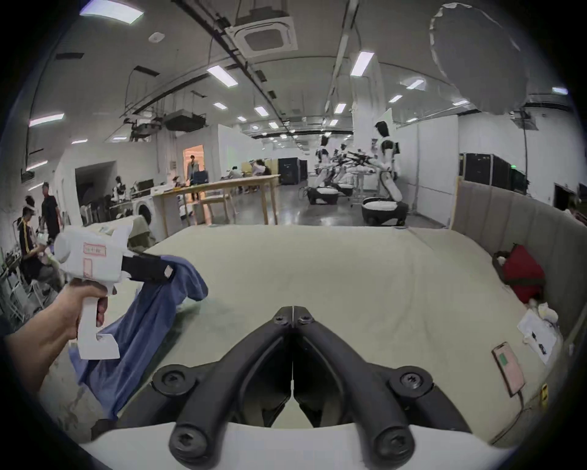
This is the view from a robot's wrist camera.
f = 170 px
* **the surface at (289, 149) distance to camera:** 749.6cm
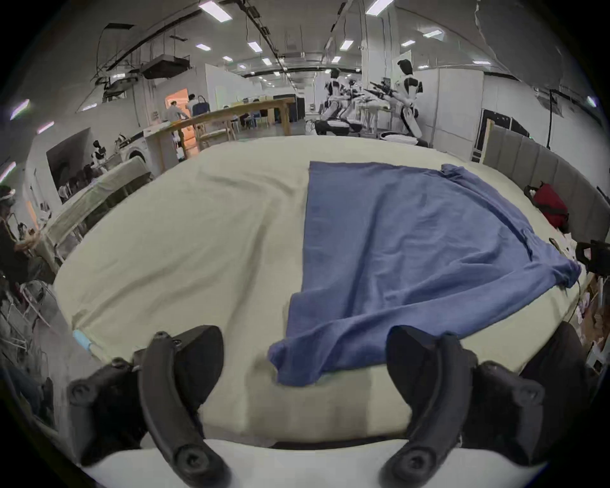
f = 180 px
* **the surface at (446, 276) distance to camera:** 15.5cm
